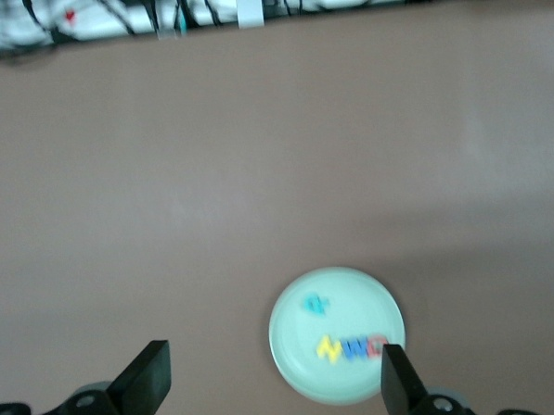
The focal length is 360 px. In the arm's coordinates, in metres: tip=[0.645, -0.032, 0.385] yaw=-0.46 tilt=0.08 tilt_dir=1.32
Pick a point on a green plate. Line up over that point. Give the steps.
Green plate: at (306, 371)
Spot straight below the gripper: (298, 263)
Error right in the image ≈ 0.011 m
Error up in the image ≈ -0.168 m
Image right, in the arm's axes = (cos(yaw), sin(yaw)) = (cos(-0.46), sin(-0.46)) = (0.896, -0.444)
Image up, in the arm's axes = (-sin(yaw), cos(yaw)) = (0.444, 0.896)
Move = error right · image right + error up · image up = 0.011 · (0.896, -0.444) + (-0.168) · (0.444, 0.896) = (-0.065, -0.155) m
Target = tip + move = (0.645, -0.032) + (-0.065, -0.155) = (0.580, -0.187) m
Distance to move = √((-0.065)² + (-0.155)²) = 0.168 m
Already lined up (within 0.02 m)? 0.168 ≥ 0.02, so no
